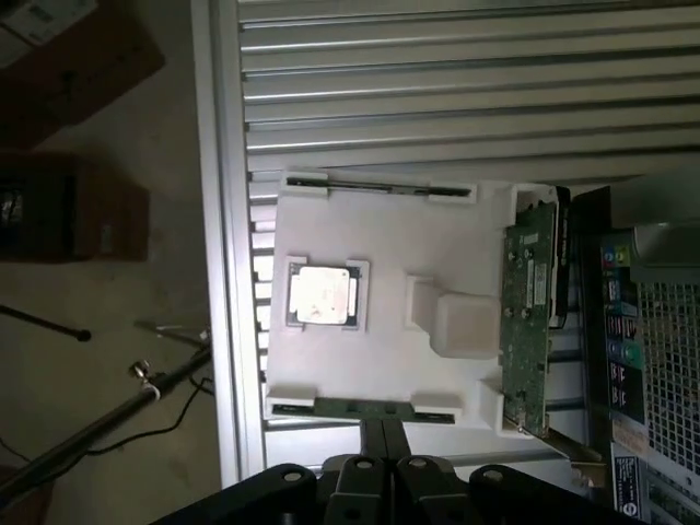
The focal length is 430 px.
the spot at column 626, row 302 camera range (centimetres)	30.0
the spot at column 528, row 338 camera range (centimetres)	28.0
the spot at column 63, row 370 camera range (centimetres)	121.6
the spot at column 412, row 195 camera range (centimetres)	33.1
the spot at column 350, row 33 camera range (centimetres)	34.4
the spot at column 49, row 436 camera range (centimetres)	122.0
